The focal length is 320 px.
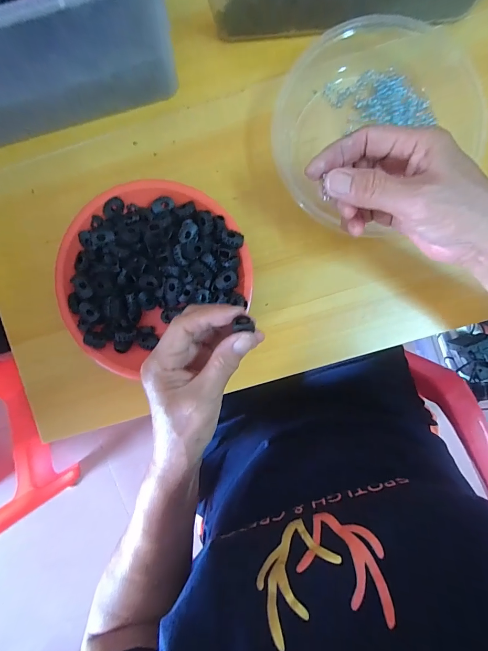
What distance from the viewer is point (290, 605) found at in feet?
0.626

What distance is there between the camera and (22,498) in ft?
2.512

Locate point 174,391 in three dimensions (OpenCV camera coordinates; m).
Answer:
(-0.052, 0.049, 0.242)

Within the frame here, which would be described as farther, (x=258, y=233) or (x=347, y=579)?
(x=258, y=233)

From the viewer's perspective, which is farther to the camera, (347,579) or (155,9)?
(155,9)

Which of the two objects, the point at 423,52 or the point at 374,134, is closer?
the point at 374,134

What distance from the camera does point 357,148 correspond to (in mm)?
228

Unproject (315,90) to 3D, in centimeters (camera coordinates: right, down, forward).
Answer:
(7.3, -24.2, 33.3)

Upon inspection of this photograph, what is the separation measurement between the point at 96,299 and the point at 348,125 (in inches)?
12.26

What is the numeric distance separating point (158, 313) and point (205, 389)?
136 millimetres

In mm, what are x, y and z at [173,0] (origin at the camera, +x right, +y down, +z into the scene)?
(-66, -306, 305)

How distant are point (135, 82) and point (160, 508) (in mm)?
385

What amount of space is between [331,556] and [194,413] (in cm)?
12.8

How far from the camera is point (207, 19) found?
0.320 meters

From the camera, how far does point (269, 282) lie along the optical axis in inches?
13.70

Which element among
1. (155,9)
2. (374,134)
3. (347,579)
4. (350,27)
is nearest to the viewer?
(347,579)

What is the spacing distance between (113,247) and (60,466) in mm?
796

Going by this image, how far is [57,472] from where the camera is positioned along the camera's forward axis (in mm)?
852

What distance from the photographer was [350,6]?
299 mm

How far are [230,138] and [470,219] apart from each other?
246 mm

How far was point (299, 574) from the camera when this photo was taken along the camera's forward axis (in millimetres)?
205

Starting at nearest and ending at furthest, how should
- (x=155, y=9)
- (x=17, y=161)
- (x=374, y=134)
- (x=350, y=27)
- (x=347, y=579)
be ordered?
(x=347, y=579) < (x=374, y=134) < (x=155, y=9) < (x=350, y=27) < (x=17, y=161)

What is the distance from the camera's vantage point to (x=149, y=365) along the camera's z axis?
0.793 ft
